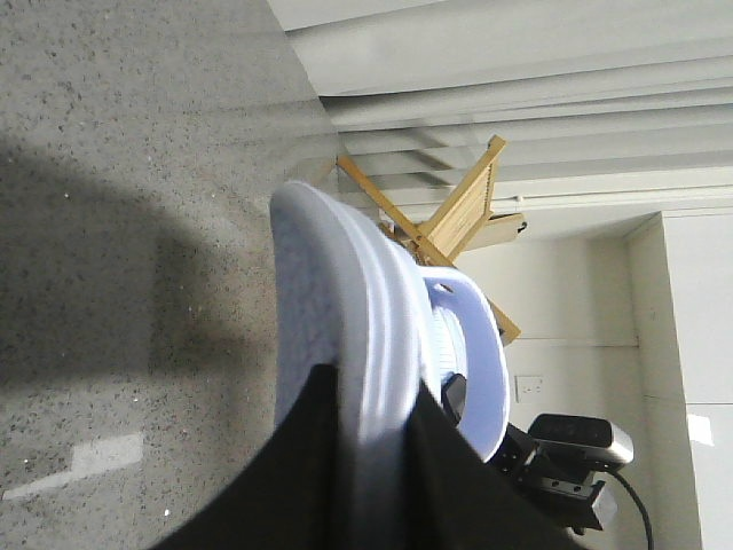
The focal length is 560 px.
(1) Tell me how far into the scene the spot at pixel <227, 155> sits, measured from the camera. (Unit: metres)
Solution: About 0.487 metres.
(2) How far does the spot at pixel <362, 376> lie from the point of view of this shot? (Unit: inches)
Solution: About 3.7 inches.
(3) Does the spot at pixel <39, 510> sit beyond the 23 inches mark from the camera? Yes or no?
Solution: No.
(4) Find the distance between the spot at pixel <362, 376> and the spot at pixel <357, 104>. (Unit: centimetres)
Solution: About 90.0 centimetres.
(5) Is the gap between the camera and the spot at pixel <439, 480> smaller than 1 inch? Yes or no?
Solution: No.
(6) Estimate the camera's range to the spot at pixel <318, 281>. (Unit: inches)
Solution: About 4.6 inches.
